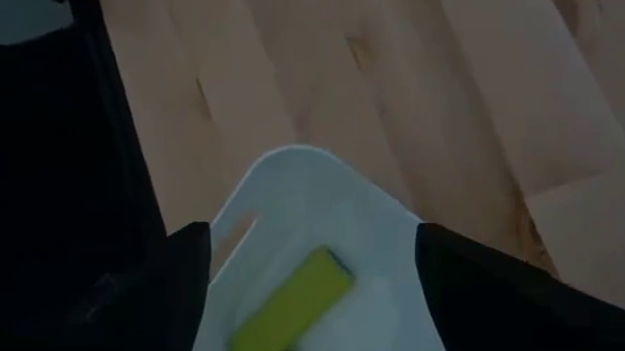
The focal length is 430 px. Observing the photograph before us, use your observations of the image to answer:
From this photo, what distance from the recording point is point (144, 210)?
282 millimetres

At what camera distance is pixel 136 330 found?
6.0 centimetres

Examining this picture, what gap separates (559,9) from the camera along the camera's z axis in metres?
0.203

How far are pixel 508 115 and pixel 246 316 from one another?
6.68 inches

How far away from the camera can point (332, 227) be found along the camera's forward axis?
22.7 cm

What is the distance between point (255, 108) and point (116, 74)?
0.117 meters

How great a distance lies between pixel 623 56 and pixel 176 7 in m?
0.246

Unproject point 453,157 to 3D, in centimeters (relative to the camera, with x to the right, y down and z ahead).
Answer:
(6.8, -0.9, 21.7)

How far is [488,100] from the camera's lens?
0.697 feet

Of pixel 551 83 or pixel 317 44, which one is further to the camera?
pixel 317 44

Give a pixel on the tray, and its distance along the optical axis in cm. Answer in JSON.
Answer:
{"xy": [286, 182], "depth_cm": 18.0}

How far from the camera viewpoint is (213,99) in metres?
0.265

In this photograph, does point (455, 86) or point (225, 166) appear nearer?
point (455, 86)

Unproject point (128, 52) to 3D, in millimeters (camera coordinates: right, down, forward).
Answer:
(-130, -87, 290)

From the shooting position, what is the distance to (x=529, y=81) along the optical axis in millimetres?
207

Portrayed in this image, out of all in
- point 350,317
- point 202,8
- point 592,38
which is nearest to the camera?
point 592,38

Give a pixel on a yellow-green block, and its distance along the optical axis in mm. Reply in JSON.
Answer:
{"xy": [290, 308], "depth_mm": 233}

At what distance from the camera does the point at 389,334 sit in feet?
0.736

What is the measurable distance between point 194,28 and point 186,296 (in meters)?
0.228
